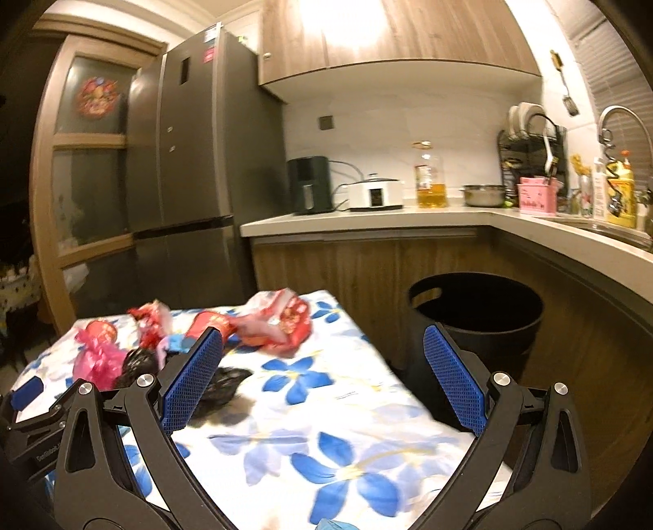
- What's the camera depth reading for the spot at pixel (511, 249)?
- around 61.1 centimeters
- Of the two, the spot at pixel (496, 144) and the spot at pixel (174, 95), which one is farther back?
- the spot at pixel (496, 144)
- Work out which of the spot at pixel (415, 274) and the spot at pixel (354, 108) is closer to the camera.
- the spot at pixel (415, 274)
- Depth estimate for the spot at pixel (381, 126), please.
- around 126.0 centimeters
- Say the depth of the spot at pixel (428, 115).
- around 116.9 centimeters
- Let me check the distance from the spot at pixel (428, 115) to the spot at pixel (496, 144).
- around 45.5 centimeters
